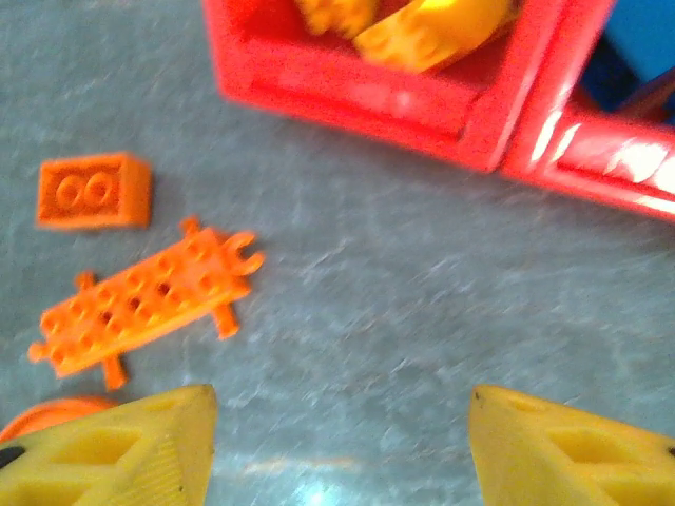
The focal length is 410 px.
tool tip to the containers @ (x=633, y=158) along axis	6 centimetres
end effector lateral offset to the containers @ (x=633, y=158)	Right by 9 centimetres
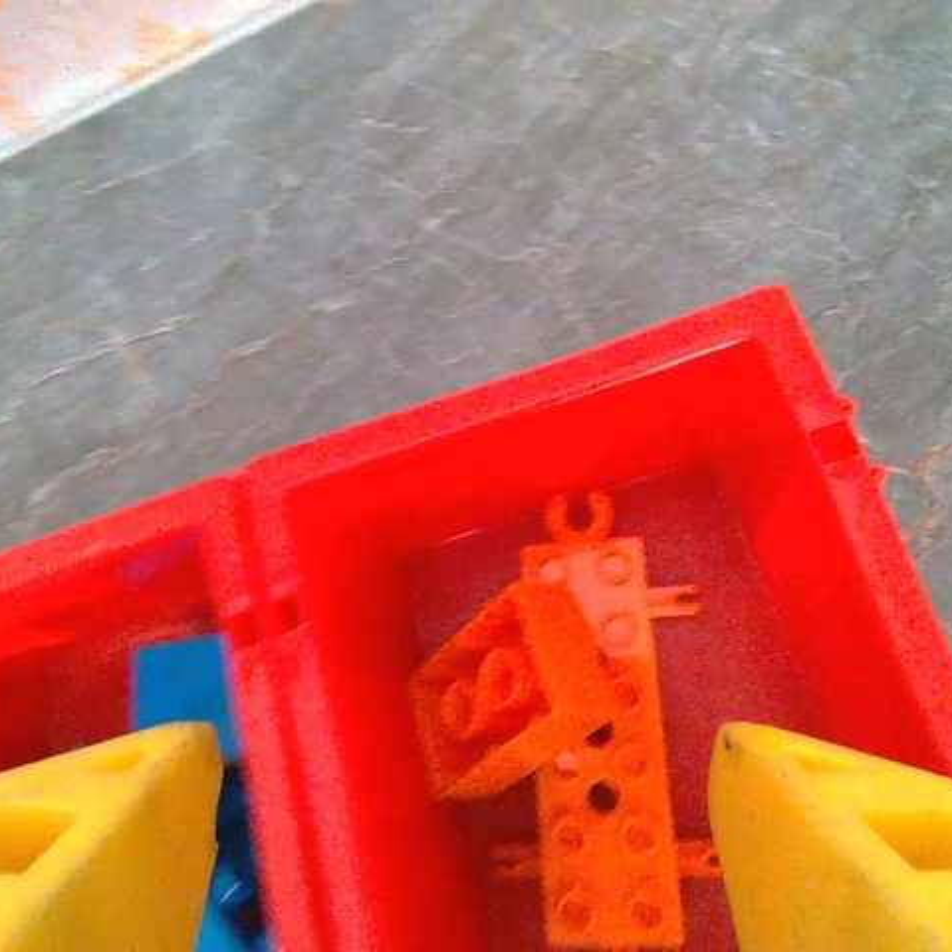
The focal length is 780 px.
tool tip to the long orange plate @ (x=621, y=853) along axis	5 centimetres
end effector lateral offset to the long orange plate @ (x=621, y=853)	Right by 4 centimetres
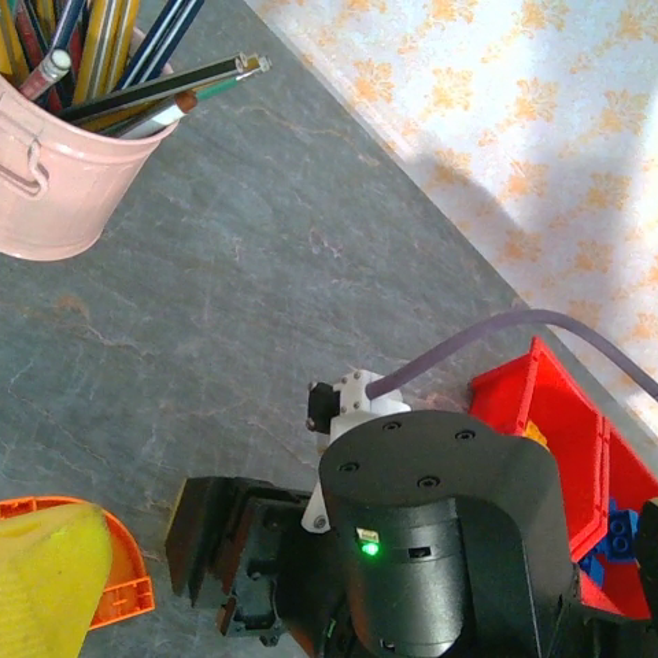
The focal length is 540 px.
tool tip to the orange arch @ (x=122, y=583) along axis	11 centimetres
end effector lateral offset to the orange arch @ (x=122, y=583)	Left by 12 centimetres
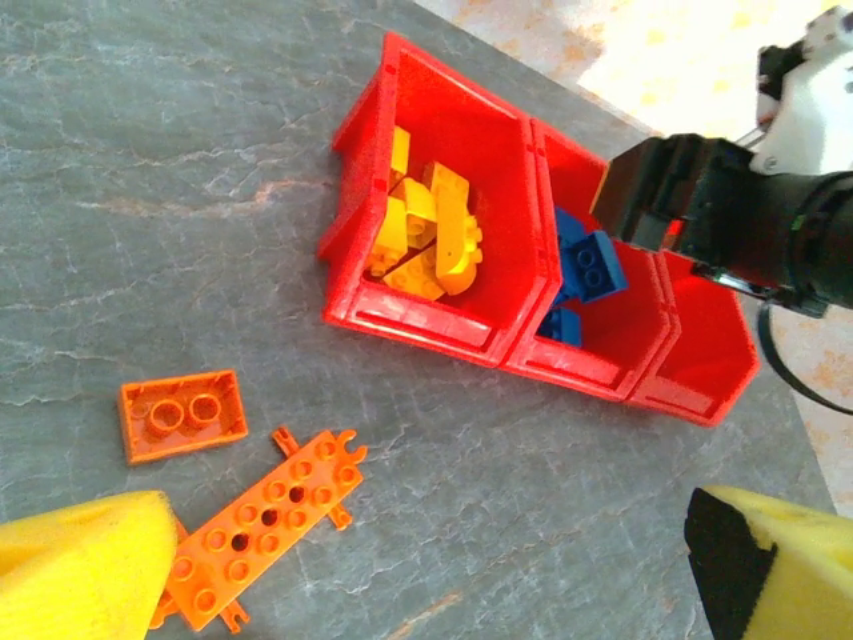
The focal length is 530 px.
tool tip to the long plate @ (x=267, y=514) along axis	11 centimetres
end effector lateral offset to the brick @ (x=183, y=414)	Left by 11 centimetres
